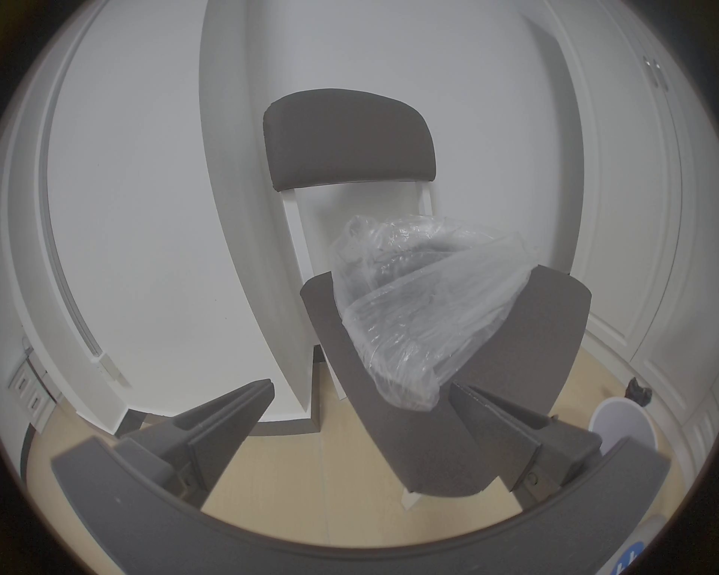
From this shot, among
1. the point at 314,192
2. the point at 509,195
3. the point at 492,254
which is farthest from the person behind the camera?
the point at 509,195

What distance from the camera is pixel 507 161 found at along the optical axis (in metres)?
0.518

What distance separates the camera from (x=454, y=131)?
0.461 meters

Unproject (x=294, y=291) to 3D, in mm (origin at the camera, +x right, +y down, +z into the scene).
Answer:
(-202, 11, 592)

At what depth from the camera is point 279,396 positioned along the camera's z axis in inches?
15.71

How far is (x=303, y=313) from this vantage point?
649 mm

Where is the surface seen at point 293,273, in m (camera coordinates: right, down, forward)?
(-0.202, -0.046, 0.581)

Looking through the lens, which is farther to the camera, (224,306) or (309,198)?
(309,198)

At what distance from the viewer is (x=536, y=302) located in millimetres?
187

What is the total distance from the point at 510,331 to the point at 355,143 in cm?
38.9

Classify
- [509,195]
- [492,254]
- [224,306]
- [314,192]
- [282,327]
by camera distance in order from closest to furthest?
1. [492,254]
2. [224,306]
3. [282,327]
4. [314,192]
5. [509,195]

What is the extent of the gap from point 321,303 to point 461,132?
0.668m

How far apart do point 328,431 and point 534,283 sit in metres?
0.604

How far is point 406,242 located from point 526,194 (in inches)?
27.41

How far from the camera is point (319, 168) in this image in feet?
1.012

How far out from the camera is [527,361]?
12.2 cm

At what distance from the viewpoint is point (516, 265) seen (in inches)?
7.14

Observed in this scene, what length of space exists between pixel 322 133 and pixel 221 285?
31.4 cm

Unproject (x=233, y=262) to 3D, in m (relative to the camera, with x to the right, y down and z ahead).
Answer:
(-0.189, -0.039, 0.263)

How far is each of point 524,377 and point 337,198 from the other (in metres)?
0.542

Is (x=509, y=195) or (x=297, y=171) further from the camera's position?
(x=509, y=195)

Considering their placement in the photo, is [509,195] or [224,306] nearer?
[224,306]

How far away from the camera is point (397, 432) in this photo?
0.103 meters
